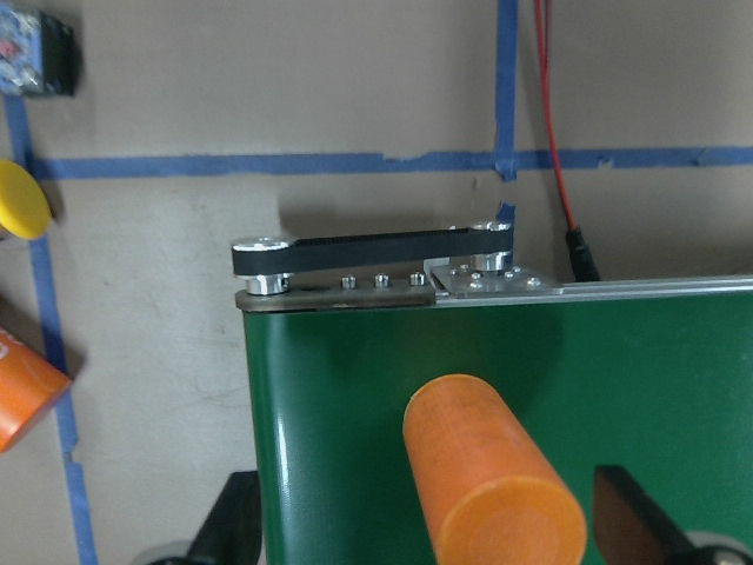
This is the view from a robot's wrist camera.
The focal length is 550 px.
**Treating the image as a 2D array with row 0 at the bottom, is the yellow button located at (x=25, y=208) in a lower-numbered row than the orange cylinder located at (x=498, y=506)?**
no

**Which of the orange cylinder located at (x=498, y=506) or the yellow button located at (x=25, y=208) could be slid right, as the camera sees it, without getting any closer to the other?**
the orange cylinder

**If the yellow button located at (x=25, y=208) slid a bit leftward in the camera's view, would the room between it and the gripper become smaller or larger?**
larger

**Tapping the orange cylinder located at (x=498, y=506) on its right edge sends it which way, toward the centre or away from the centre of the image?**
toward the centre

